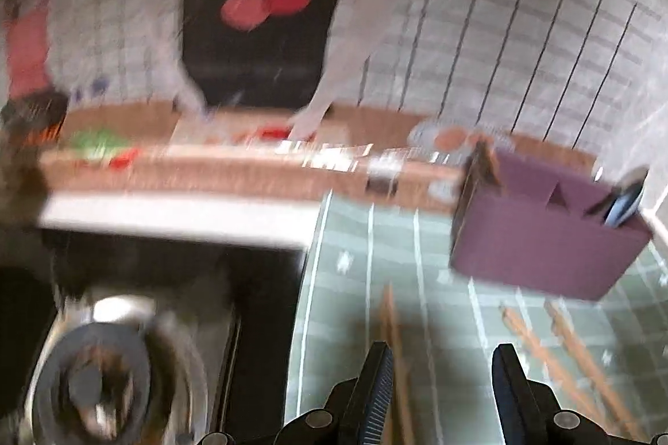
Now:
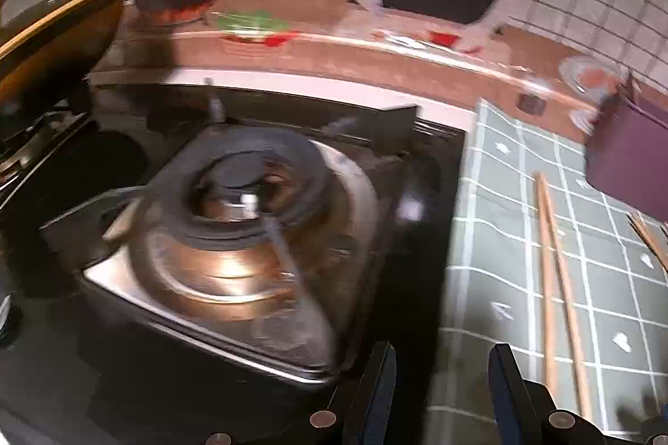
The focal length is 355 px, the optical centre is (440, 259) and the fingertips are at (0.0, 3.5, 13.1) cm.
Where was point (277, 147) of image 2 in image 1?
[111, 343]
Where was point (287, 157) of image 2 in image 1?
[121, 354]
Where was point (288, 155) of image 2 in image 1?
[121, 352]
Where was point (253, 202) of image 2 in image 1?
[107, 416]
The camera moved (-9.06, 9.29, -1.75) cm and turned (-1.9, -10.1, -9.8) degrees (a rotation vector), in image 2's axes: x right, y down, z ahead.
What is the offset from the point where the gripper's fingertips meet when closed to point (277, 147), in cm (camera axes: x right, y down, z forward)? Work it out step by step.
Same point in image 1: (111, 343)
Lens distortion: too large to triangulate
Depth ≈ 21.6 cm
Right of the camera ≈ -11.2 cm
Down from the camera ≈ -7.7 cm
Offset = (right, down, depth) - fingertips = (-11.2, -7.7, 21.6) - (0.0, 3.5, 13.1) = (-11.2, -11.2, 8.5) cm
Between the fingers? no
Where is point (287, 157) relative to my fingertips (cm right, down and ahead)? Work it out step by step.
Same point in image 1: (121, 354)
Lens distortion: too large to triangulate
Depth ≈ 21.2 cm
Right of the camera ≈ -10.1 cm
Down from the camera ≈ -6.7 cm
Offset = (right, down, depth) - fingertips = (-10.1, -6.7, 21.2) - (0.0, 3.5, 13.1) = (-10.1, -10.2, 8.1) cm
Between the fingers? no
